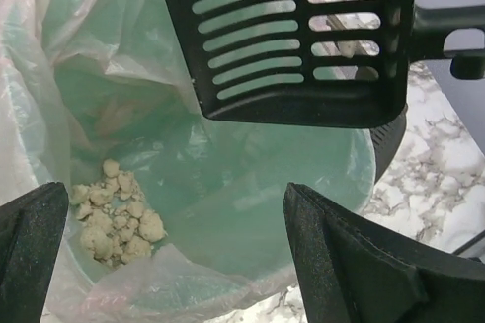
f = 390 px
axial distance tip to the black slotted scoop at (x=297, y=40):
9.4 centimeters.
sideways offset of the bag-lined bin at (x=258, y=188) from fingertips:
Right by 6.6 centimeters.
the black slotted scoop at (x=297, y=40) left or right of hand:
Right.
